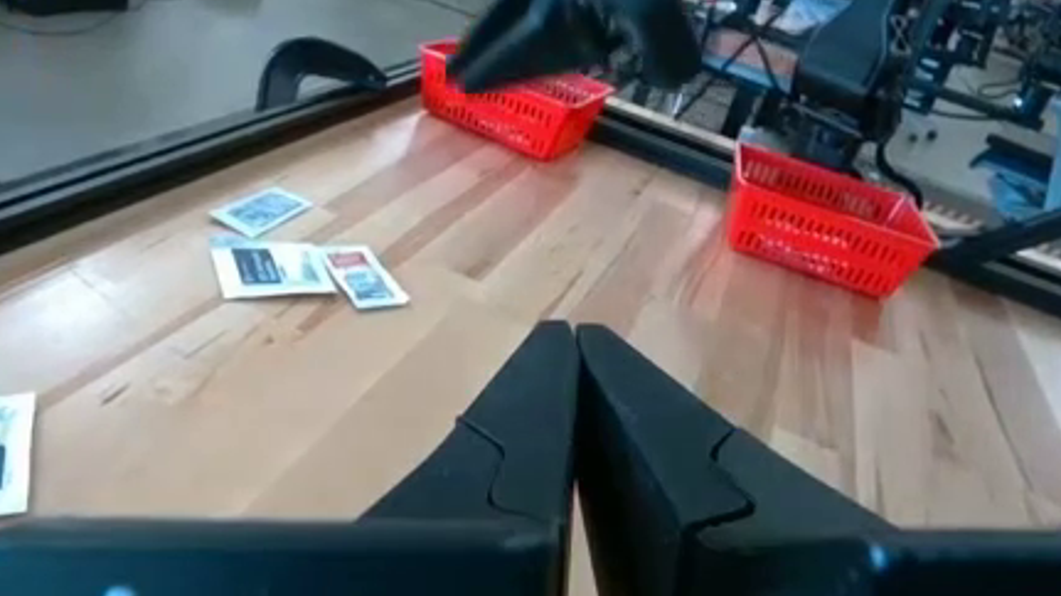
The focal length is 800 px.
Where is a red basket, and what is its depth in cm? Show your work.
Pixel: (840, 230)
Edges: (731, 194), (926, 257)
Size in pixels = √((926 − 731)² + (257 − 194)²) = 205 px
Real size ≈ 14.4 cm
Distance = focal length × real size ÷ size in pixels = 800 × 14.4 ÷ 205 = 56.2 cm
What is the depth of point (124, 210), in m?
0.429
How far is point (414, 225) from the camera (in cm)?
50.3
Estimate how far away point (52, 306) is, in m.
0.345
